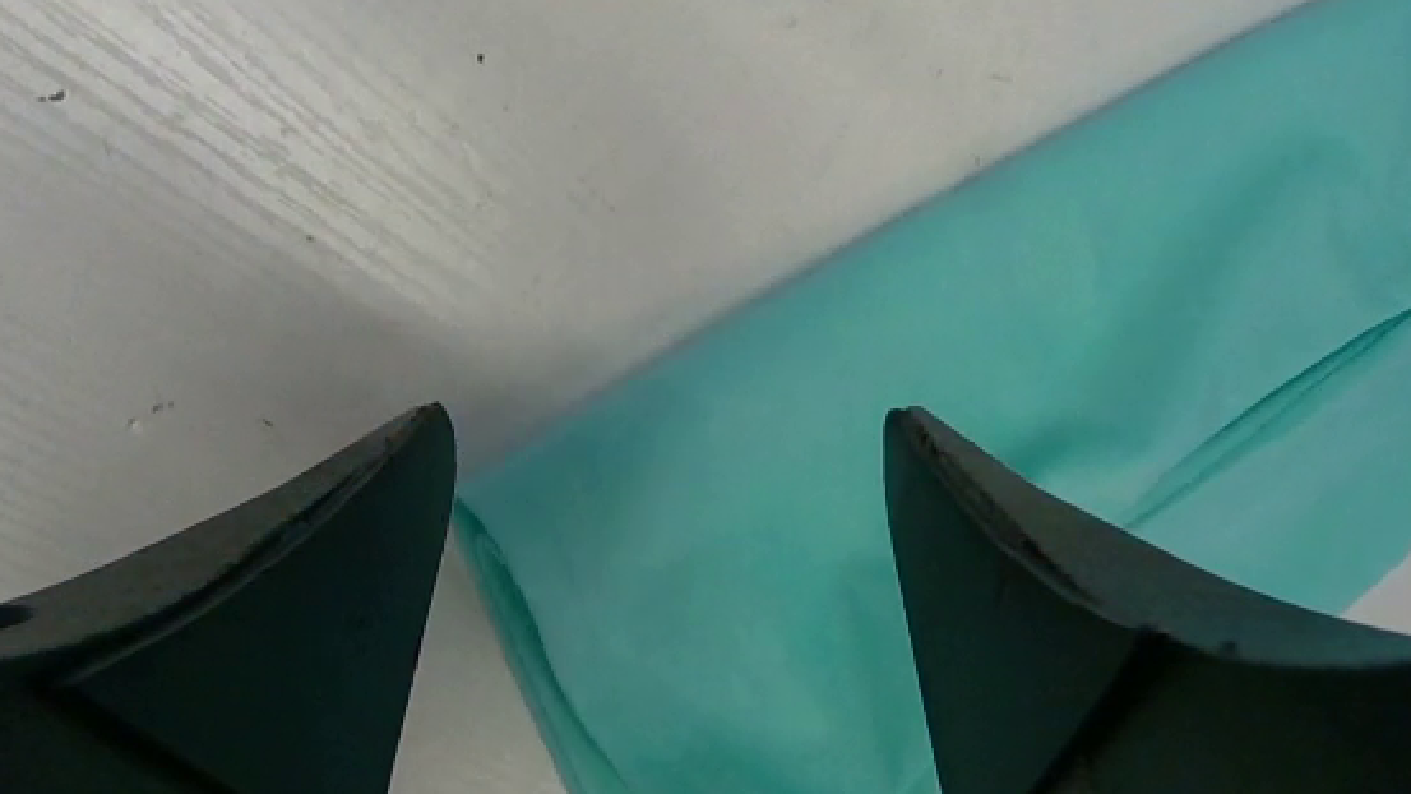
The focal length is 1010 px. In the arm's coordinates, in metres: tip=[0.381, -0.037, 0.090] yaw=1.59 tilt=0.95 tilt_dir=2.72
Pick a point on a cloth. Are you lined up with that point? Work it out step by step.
Cloth: pixel (1223, 312)
Where the gripper would land if lowered straight down: (506, 370)
Gap right in the picture ≈ 0.231 m
Gap up in the picture ≈ 0.008 m
Picture right, in the arm's axes = (cos(yaw), sin(yaw)) = (cos(1.59), sin(1.59)) = (-0.019, 1.000)
Picture up, in the arm's axes = (-sin(yaw), cos(yaw)) = (-1.000, -0.019)
Move = gap right * picture right + gap up * picture up = 0.231 * (-0.019, 1.000) + 0.008 * (-1.000, -0.019) = (-0.012, 0.231) m
New position = tip + move = (0.381, -0.037) + (-0.012, 0.231) = (0.369, 0.194) m
Length of the move = sqrt((-0.012)^2 + 0.231^2) = 0.231 m
Lined up (within 0.02 m)? 0.231 >= 0.02, so no
